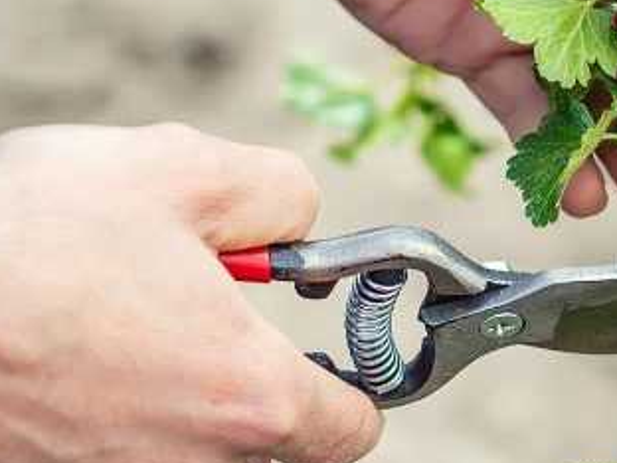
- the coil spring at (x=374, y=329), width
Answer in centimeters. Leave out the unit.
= 1.1
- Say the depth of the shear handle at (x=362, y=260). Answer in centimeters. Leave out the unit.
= 64.0
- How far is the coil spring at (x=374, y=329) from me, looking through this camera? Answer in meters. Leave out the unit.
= 0.654
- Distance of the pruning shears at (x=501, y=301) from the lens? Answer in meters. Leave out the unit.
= 0.653
